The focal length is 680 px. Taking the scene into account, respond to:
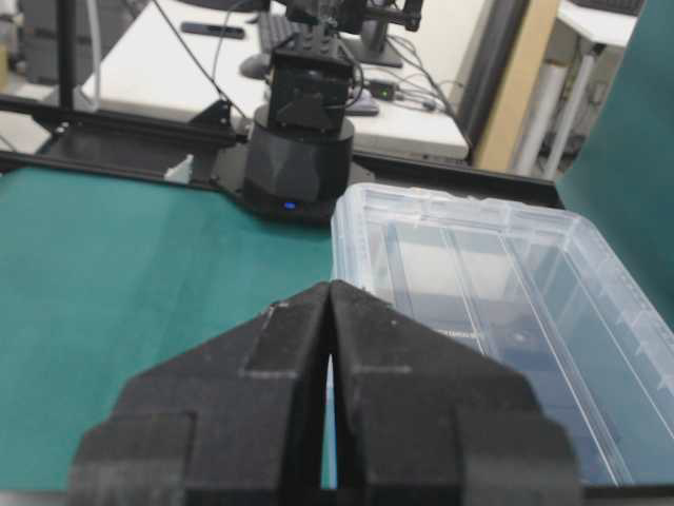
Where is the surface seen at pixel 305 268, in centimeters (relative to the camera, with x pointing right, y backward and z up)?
(-2.8, -70.7, -0.6)

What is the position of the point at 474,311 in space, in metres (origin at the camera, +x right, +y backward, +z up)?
(0.100, -0.482, -0.034)

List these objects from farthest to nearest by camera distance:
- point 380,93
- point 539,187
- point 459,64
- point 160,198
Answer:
point 459,64 → point 380,93 → point 539,187 → point 160,198

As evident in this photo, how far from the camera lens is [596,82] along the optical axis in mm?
2929

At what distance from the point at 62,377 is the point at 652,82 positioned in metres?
0.69

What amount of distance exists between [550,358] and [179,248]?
39.6 centimetres

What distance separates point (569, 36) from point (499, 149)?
0.66m

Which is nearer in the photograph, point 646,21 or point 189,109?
point 646,21

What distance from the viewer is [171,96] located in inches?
42.98

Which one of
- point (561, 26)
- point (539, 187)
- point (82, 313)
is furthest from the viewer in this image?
point (561, 26)

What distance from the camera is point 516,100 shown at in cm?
240.1

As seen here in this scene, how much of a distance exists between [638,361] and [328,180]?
0.42 meters

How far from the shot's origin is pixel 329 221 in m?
0.77

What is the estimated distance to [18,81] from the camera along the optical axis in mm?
2886

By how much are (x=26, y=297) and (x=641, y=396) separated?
490 mm

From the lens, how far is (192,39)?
53.83 inches

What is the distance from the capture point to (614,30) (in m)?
2.45

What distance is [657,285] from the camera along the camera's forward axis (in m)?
0.71

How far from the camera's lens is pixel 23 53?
285.9 centimetres

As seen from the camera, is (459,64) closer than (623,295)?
No

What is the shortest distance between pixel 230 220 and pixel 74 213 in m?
0.17

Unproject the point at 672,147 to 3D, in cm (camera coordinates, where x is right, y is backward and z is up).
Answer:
(36.0, -72.5, 12.2)

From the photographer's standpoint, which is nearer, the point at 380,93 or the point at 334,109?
the point at 334,109
